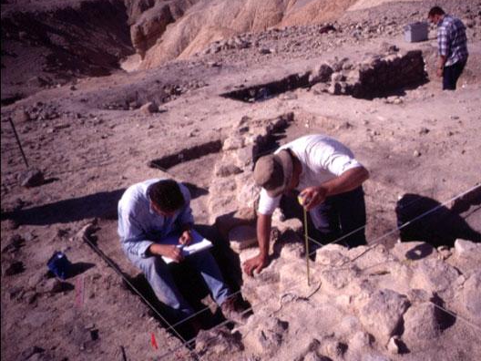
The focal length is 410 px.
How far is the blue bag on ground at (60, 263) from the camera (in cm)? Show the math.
Edges: (60, 251), (60, 279)
True size ≈ 24.5 cm
Apparent size = 279 − 251 = 28 px
Depth = focal length × true size / apparent size = 410 × 24.5 / 28 = 358.8 cm
